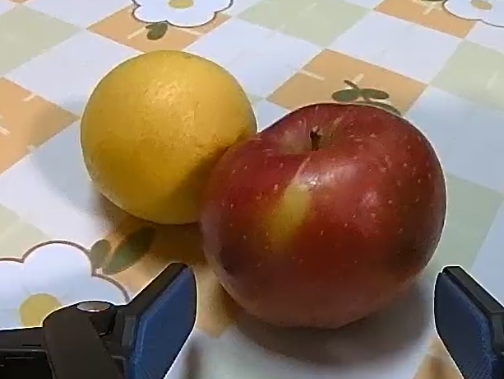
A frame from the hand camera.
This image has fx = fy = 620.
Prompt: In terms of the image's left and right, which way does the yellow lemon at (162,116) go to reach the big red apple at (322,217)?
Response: Right

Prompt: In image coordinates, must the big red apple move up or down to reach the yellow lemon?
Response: Up

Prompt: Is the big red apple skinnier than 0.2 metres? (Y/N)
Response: Y

